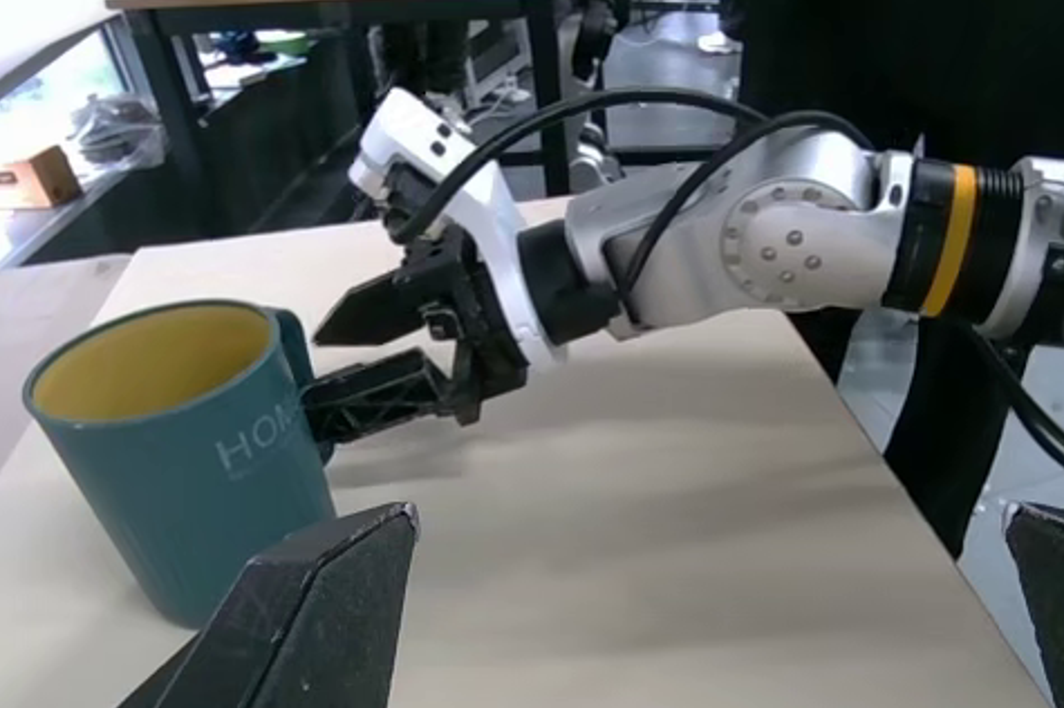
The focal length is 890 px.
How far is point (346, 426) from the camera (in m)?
0.35
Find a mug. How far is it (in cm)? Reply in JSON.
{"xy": [173, 453], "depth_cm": 26.8}
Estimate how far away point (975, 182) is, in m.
0.32
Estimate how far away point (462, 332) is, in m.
0.35
